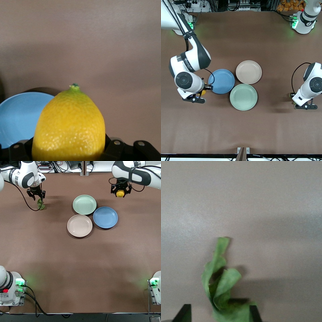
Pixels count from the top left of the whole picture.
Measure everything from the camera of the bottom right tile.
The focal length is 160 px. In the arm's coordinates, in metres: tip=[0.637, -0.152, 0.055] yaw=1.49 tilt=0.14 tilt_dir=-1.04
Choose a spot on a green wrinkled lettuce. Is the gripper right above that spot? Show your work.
Green wrinkled lettuce: at (222, 288)
Where the gripper would land: (225, 300)
Error right in the picture ≈ -0.003 m
Error up in the picture ≈ 0.019 m
Picture right, in the arm's axes = (cos(yaw), sin(yaw)) = (cos(1.49), sin(1.49)) = (0.081, 0.997)
Picture up, in the arm's axes = (-sin(yaw), cos(yaw)) = (-0.997, 0.081)
Move = error right × picture right + error up × picture up = -0.003 × (0.081, 0.997) + 0.019 × (-0.997, 0.081) = (-0.019, -0.001) m
Goal = tip + move = (0.637, -0.152) + (-0.019, -0.001) = (0.618, -0.153) m
Distance to move = √((-0.019)² + (-0.001)²) = 0.019 m
Lined up (within 0.02 m)? 0.019 < 0.02, so yes
